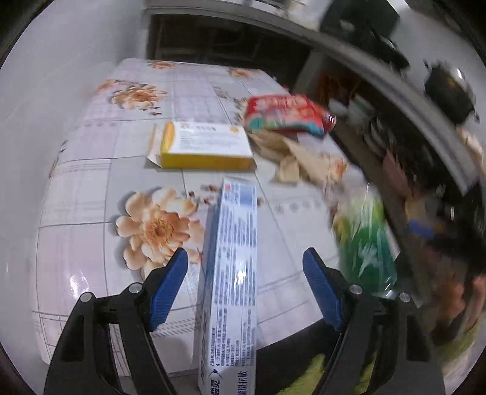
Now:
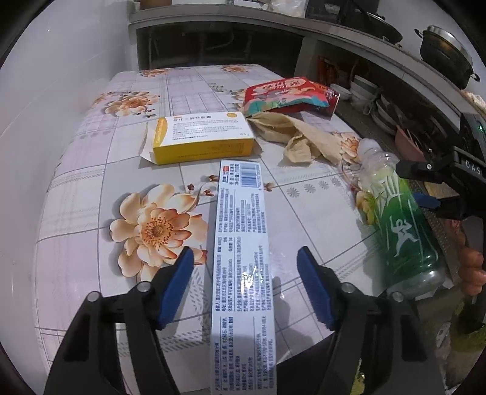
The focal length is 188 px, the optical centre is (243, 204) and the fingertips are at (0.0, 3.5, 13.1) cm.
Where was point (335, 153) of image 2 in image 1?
[321, 177]
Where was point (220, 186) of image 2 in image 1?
[222, 202]
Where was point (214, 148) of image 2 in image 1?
[215, 161]
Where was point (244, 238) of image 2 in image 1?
[239, 249]
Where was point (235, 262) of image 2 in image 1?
[231, 267]
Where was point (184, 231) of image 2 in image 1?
[184, 233]
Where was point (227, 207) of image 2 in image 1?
[227, 222]
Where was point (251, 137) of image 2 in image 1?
[250, 156]
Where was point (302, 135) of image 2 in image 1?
[294, 158]
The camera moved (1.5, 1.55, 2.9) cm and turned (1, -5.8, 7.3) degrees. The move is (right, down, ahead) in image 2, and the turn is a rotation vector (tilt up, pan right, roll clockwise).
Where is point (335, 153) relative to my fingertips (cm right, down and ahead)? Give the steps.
Match in image 1: (321, 177)
Lens distortion: too large to triangulate
Depth by eye ≈ 23.3 cm
Right of the camera ≈ 13.0 cm
Down from the camera ≈ -7.2 cm
Offset = (right, down, depth) − fingertips = (13.0, -7.2, 23.3) − (0.0, 3.5, 13.1) = (13.0, -10.7, 10.2) cm
Between the fingers? no
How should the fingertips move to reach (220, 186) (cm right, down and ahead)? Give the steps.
Match in image 1: (222, 202)
Lens distortion: small
With the camera's turn undone = (222, 202) rotated by (-1, 5.8, -7.3) degrees = (241, 207)
Disparity in x = 241 − 220 = 21 px
Pixels from centre = 241 − 243 = -2 px
Depth = (focal length × move right − pixels from centre × move ahead) ÷ disparity = (188 × 1.5 − (-2) × 2.9) ÷ 21 = (282 − (-5.8)) ÷ 21 = 287.8 ÷ 21 = 13.7 cm
Right of the camera = (x − centre x) × depth ÷ focal length = (220 − 243) × 13.7 ÷ 188 = -1.7 cm
Down from the camera = (y − centre y) × depth ÷ focal length = (186 − 204) × 13.7 ÷ 188 = -1.3 cm
Offset = (right, down, depth) − fingertips = (-1.7, -1.3, 13.7) − (0.0, 3.5, 13.1) = (-1.7, -4.8, 0.6) cm
Between the fingers? no
